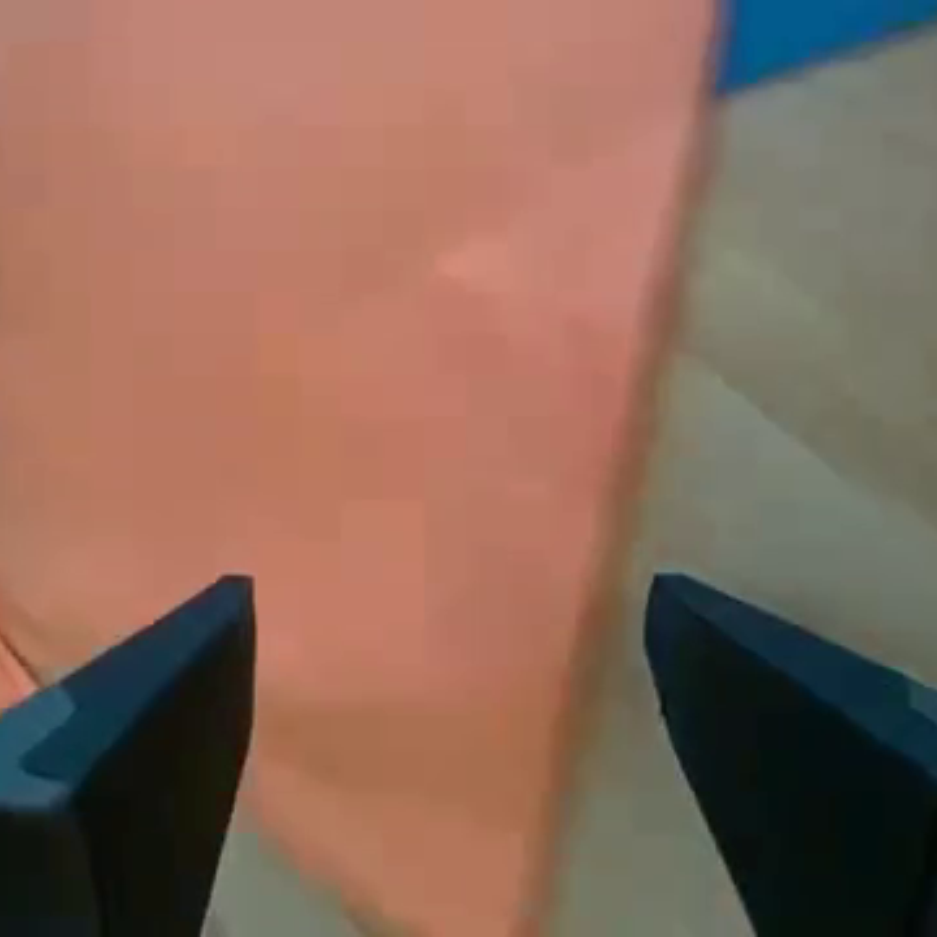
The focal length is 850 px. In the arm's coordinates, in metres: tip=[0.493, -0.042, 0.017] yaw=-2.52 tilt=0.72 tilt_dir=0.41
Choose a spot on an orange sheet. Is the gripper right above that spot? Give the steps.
Orange sheet: pixel (240, 329)
Going straight down, the gripper lands at: (539, 578)
Gap right in the image ≈ -0.061 m
Gap up in the image ≈ 0.034 m
Image right, in the arm's axes = (cos(yaw), sin(yaw)) = (cos(-2.52), sin(-2.52)) = (-0.813, -0.582)
Image up, in the arm's axes = (-sin(yaw), cos(yaw)) = (0.582, -0.813)
Move = gap right × image right + gap up × image up = -0.061 × (-0.813, -0.582) + 0.034 × (0.582, -0.813) = (0.069, 0.008) m
Target = tip + move = (0.493, -0.042) + (0.069, 0.008) = (0.562, -0.034) m
Distance to move = √(0.069² + 0.008²) = 0.069 m
Lined up (within 0.02 m)? 0.069 ≥ 0.02, so no
